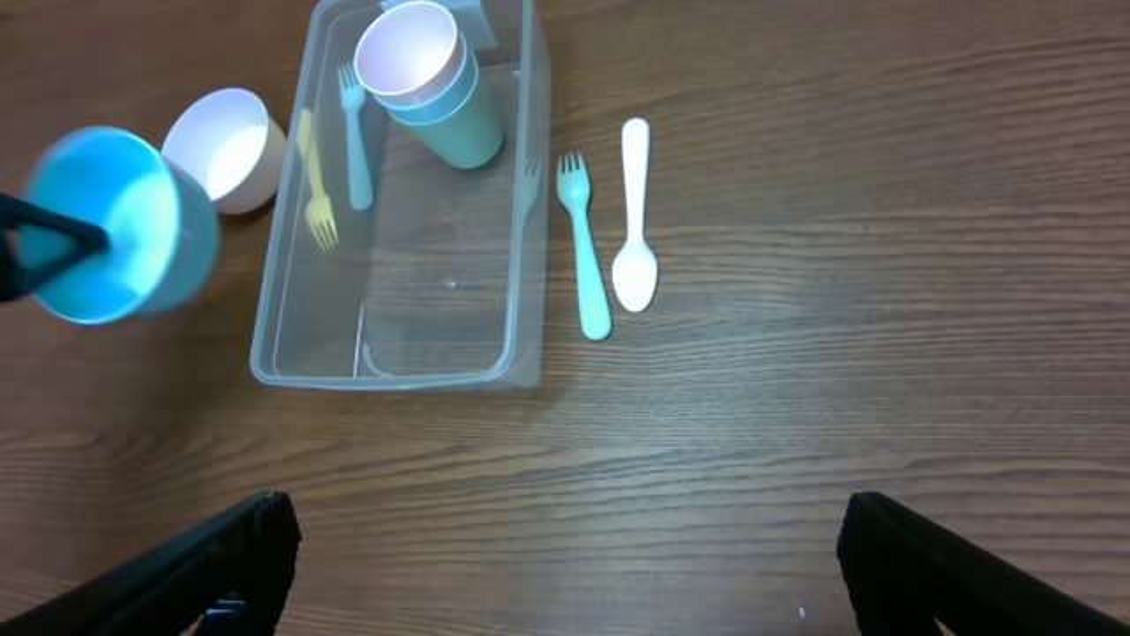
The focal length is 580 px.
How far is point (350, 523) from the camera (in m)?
0.432
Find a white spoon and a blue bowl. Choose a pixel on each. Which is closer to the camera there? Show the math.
White spoon: pixel (632, 265), depth ≈ 42.6 cm
Blue bowl: pixel (103, 182), depth ≈ 37.9 cm
Compare the depths: 37.9 < 42.6
Closer to the camera: blue bowl
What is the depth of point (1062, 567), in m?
0.314
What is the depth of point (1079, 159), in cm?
37.0
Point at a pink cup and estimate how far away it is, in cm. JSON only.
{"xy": [410, 53], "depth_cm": 39.4}
